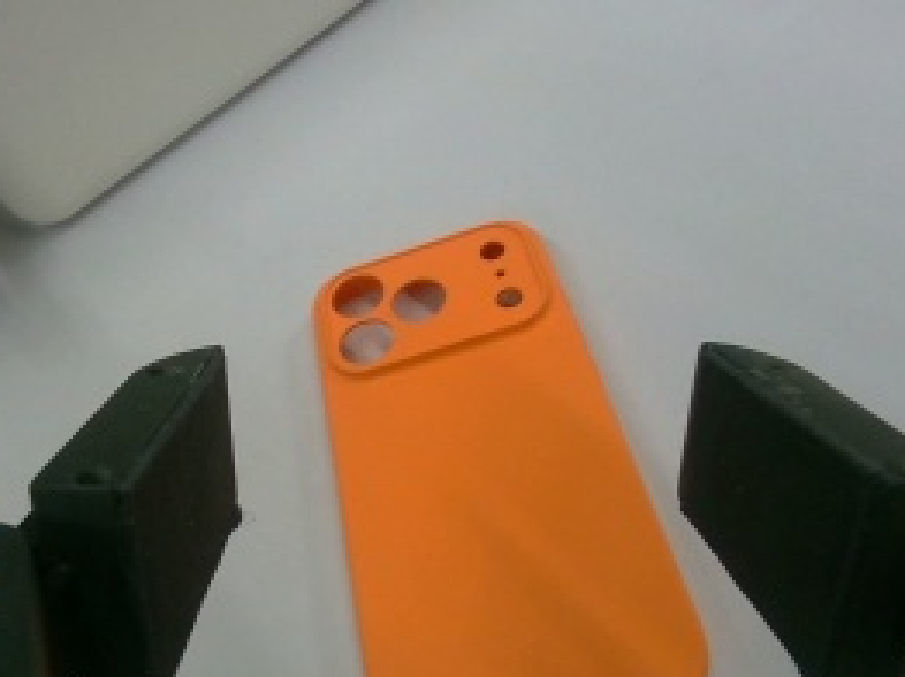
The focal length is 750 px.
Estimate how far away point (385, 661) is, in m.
0.167
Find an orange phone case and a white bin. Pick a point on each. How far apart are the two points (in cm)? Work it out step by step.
Orange phone case: at (526, 616), depth ≈ 16.5 cm
White bin: at (60, 88), depth ≈ 27.5 cm
Gap in the image plane ≈ 22.6 cm
Depth gap = 27.5 − 16.5 = 11.0 cm
Straight-line distance = √(gap in the image plane² + depth gap²) = √(22.6² + 11.0²) = 25.1 cm
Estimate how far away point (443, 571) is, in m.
0.175
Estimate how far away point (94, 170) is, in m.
0.303
